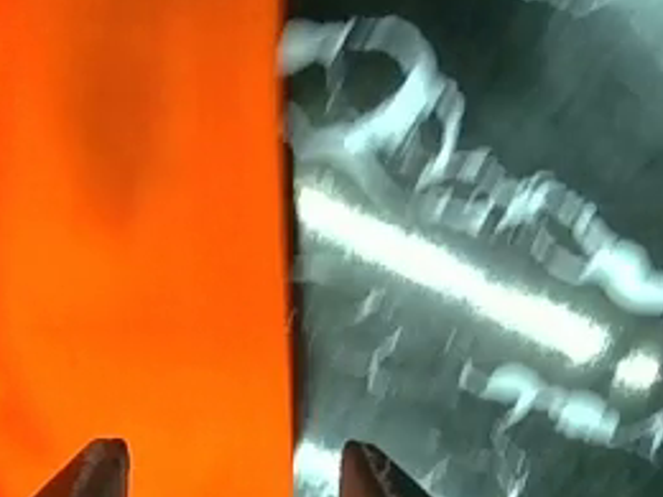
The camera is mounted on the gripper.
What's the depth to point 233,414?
Maybe 208 millimeters.
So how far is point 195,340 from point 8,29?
Somewhere around 69 millimeters.
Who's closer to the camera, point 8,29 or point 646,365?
Point 8,29 is the nearer one.
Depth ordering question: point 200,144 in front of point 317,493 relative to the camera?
Yep.
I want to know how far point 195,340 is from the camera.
199 millimeters from the camera.
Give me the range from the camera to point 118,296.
193 millimeters, roughly.
